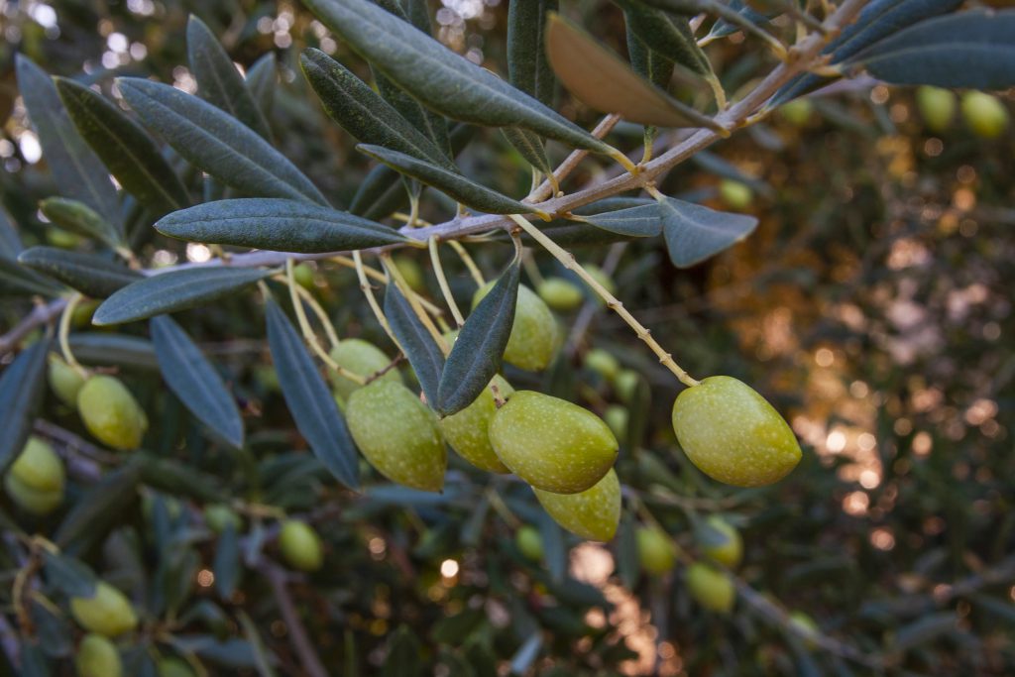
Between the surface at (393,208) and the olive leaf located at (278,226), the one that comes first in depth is the olive leaf located at (278,226).
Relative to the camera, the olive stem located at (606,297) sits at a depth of 22 centimetres.
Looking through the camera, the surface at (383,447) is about 25 centimetres away.
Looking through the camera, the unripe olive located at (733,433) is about 22 centimetres away.
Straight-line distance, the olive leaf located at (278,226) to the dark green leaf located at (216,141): 4 centimetres.
